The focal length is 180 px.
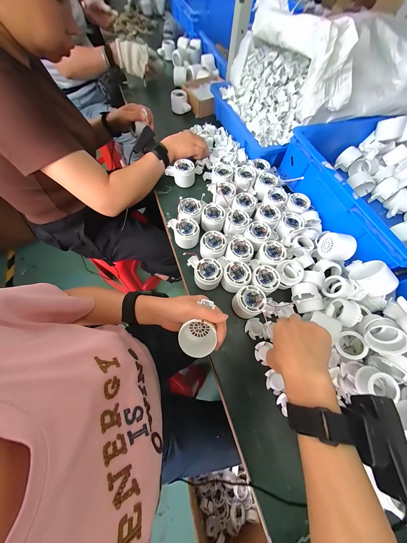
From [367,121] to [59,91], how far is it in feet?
2.689

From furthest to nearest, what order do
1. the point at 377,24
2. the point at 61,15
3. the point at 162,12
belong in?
the point at 162,12
the point at 377,24
the point at 61,15

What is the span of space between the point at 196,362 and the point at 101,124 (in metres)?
1.057

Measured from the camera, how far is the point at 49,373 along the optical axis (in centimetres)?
16.7

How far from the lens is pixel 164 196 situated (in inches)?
20.31

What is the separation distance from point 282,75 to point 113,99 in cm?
81.0

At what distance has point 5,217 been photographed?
963mm

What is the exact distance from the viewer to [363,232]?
38.2 centimetres

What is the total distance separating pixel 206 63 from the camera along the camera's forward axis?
762 millimetres

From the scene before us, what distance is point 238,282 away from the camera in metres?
0.365

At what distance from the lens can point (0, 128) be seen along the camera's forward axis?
357 mm

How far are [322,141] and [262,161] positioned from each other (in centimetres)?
18.8

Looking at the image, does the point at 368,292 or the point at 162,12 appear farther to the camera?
the point at 162,12

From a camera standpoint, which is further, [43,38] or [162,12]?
[162,12]

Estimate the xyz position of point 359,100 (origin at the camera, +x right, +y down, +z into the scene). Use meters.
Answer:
(0.408, -0.448, 0.471)

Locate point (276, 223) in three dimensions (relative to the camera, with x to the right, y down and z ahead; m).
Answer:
(0.178, -0.117, 0.437)

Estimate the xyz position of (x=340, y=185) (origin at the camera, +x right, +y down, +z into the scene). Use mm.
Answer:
(299, -187, 392)

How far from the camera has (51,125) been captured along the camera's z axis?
0.368 m

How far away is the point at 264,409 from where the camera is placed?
0.321m

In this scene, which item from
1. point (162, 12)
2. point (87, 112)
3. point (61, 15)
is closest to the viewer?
point (61, 15)

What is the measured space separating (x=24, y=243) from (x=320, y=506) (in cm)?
162.3

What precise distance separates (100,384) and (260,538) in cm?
100.8
